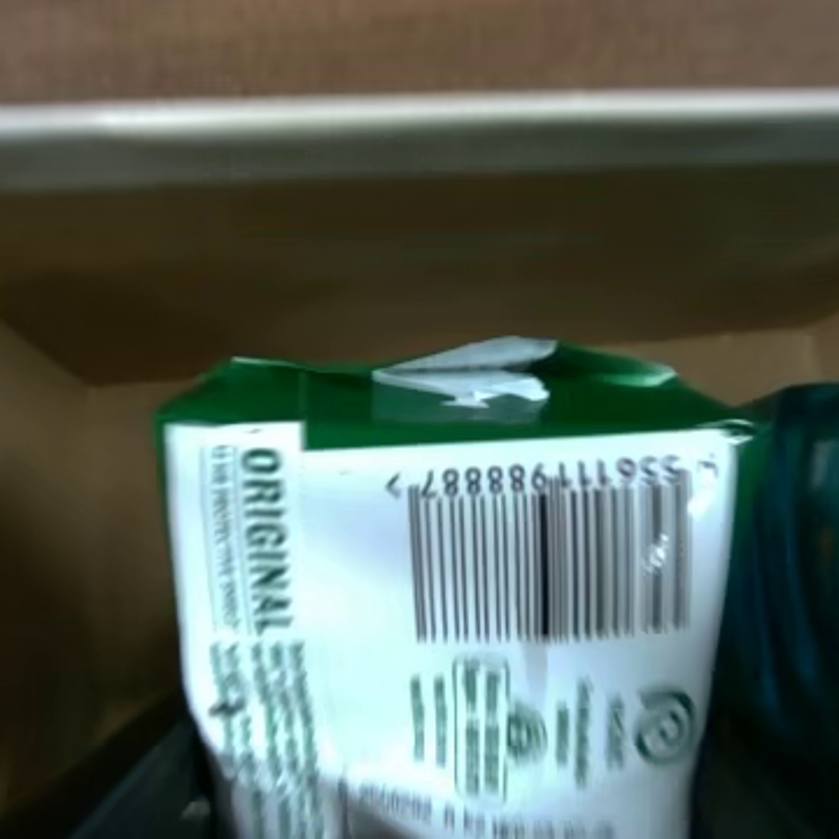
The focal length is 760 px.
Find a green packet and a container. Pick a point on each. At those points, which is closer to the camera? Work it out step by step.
Green packet: pixel (450, 511), depth ~ 6.7 cm
Container: pixel (5, 266), depth ~ 10.5 cm
Comparison: 6.7 < 10.5
Closer: green packet
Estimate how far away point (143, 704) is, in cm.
15.7
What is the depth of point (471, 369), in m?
0.081
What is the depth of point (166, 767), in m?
0.068
